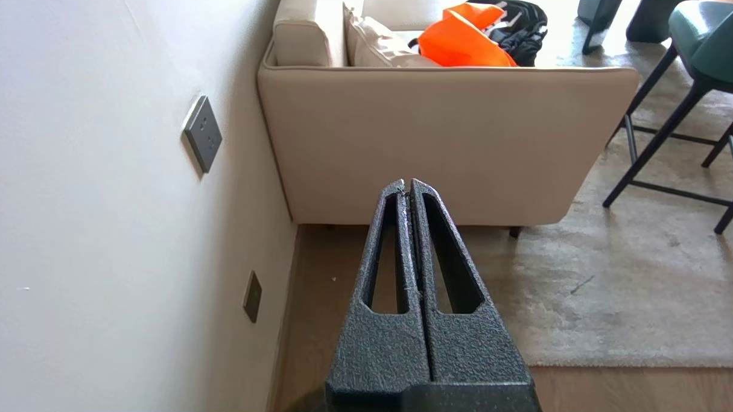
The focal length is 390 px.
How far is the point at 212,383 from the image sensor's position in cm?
63.1

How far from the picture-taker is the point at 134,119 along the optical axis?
42.8 cm

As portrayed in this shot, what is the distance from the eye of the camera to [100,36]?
14.79 inches

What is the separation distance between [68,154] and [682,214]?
1.788 metres

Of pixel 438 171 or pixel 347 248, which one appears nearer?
pixel 438 171

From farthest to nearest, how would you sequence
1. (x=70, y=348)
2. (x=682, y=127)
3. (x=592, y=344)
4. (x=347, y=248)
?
1. (x=682, y=127)
2. (x=347, y=248)
3. (x=592, y=344)
4. (x=70, y=348)

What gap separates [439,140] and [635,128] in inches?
42.64

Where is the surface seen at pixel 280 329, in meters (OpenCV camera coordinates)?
(-0.239, 0.343, 1.082)

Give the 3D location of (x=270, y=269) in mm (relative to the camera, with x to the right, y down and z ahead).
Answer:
(-240, 160, 982)

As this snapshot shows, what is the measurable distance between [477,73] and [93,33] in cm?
69.0

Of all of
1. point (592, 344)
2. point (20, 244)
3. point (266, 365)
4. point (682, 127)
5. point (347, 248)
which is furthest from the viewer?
point (682, 127)

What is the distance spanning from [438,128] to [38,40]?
0.763 metres

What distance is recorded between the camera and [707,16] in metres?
1.127

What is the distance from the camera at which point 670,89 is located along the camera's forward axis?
1.927m

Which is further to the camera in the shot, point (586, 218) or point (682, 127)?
point (682, 127)

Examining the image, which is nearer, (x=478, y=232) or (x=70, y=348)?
(x=70, y=348)

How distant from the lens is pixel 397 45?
3.403 ft

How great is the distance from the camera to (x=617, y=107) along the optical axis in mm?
883

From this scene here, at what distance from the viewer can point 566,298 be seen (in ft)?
3.966

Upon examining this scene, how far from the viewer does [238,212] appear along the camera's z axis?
2.461 feet

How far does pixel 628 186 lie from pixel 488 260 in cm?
70.8

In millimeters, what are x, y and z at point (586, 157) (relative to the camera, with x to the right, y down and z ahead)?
(563, -125, 999)

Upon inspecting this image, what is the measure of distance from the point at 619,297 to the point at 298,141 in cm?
108.6
